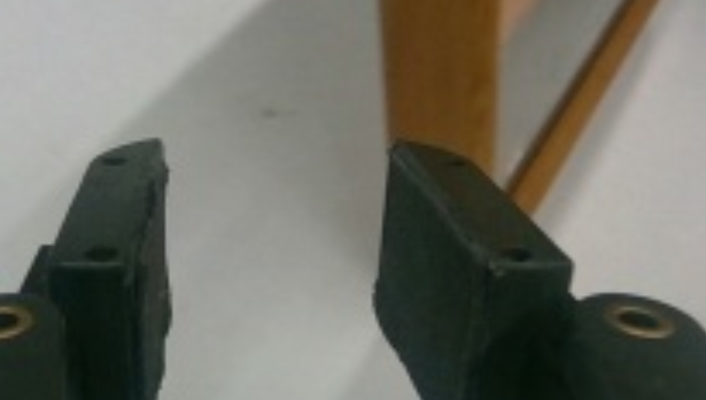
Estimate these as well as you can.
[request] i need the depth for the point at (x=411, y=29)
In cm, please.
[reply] ~15.2 cm.
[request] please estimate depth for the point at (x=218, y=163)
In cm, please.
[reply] ~21.3 cm.
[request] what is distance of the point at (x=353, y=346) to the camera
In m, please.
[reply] ~0.192 m.
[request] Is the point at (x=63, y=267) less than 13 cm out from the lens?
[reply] Yep.
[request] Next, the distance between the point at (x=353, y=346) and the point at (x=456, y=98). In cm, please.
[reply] ~7.1 cm.
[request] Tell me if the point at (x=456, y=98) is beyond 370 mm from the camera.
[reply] Nope.
